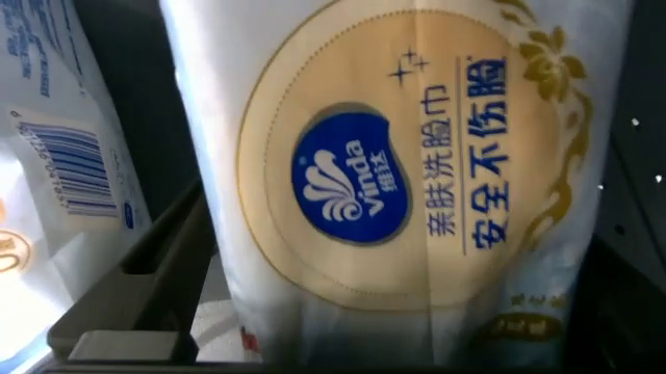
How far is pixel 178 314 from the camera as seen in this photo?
82 mm

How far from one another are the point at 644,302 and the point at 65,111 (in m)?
0.148

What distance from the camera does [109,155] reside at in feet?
0.346

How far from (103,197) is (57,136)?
1.9 cm

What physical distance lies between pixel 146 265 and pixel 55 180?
30mm

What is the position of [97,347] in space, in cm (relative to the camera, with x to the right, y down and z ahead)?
(-4.2, 2.9, 6.0)

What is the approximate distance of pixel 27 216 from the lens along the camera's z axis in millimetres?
74

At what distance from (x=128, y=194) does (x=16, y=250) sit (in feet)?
0.145

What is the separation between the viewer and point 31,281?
0.233ft

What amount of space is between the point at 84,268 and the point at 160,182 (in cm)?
9.2

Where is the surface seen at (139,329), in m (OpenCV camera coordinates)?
(-0.038, 0.029, 0.068)

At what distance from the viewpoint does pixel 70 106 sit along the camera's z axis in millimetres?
97

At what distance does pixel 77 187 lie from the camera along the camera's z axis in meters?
0.087

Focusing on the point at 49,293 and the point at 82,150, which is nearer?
the point at 49,293

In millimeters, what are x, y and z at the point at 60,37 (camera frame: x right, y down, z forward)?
(-87, -47, 108)

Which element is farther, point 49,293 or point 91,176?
point 91,176

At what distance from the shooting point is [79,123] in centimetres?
9.7

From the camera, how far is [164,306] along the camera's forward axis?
0.077 m

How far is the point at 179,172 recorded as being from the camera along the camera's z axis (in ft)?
0.554

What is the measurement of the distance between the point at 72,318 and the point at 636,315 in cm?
11.2
